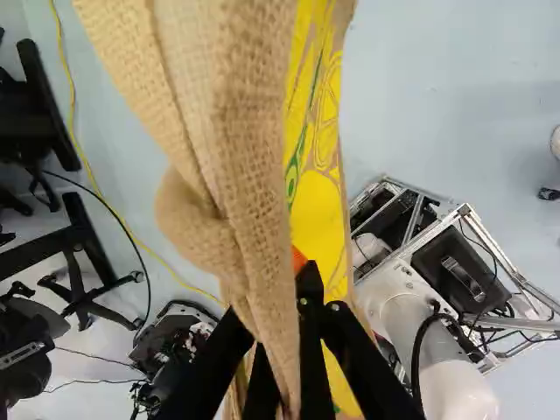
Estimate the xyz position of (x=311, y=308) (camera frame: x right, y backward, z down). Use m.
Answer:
(0.014, -0.126, 0.054)

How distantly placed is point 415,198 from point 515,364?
1.411 m

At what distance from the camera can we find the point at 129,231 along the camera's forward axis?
1.136 metres

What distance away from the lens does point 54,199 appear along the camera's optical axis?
1.089 metres

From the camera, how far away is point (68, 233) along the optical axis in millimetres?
993

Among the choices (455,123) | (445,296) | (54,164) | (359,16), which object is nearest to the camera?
(445,296)

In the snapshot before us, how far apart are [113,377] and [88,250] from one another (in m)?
1.150

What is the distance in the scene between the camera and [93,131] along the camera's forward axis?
0.966m

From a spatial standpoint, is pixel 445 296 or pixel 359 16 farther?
pixel 359 16

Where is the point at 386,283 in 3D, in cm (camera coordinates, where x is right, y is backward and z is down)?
(24.3, -51.7, 16.0)

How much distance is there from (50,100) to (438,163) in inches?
70.69

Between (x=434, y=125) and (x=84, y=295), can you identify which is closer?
(x=434, y=125)

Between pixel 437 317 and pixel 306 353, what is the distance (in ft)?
1.670

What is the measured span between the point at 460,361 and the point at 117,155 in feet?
4.610

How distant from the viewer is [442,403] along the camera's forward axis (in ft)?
1.032

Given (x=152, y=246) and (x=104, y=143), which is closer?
(x=104, y=143)

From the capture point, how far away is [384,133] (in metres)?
0.919

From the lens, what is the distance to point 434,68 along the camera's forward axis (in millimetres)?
827

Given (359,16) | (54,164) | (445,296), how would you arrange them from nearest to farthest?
(445,296) → (359,16) → (54,164)

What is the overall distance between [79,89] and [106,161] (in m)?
0.320

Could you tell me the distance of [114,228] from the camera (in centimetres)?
113.4

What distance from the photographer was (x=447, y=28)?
0.778 m

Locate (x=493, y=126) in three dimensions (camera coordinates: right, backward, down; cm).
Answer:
(89.4, -88.5, -39.9)
